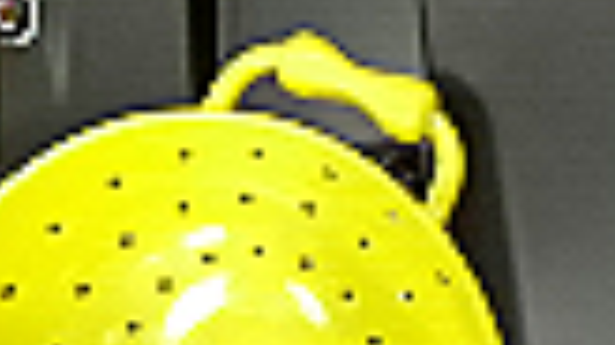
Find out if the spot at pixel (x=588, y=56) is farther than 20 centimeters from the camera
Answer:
Yep.
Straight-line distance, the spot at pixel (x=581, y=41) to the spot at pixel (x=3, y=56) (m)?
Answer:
~0.50 meters.
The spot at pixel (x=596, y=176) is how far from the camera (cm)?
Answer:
~36 centimeters.
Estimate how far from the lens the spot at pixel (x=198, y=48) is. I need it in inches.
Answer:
~22 inches.
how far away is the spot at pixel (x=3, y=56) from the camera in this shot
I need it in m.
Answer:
~0.64 meters.
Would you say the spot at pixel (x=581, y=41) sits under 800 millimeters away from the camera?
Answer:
Yep.
